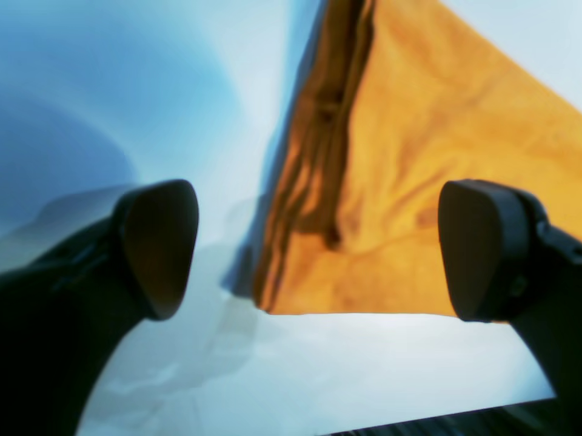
- If you stretched a string from the spot at pixel (x=174, y=335) straight to the spot at pixel (x=264, y=278), how long would it be? [millimetres]
- ~45 mm
- Assess if the spot at pixel (x=305, y=393) is at a larger distance from the camera than the spot at pixel (x=220, y=43). (yes/no)
- yes
- Estimate the distance between the camera and the spot at pixel (x=174, y=335). [millimetres]
- ~149 mm
- Which is farther out, the spot at pixel (x=388, y=40) or the spot at pixel (x=35, y=72)?
- the spot at pixel (x=388, y=40)
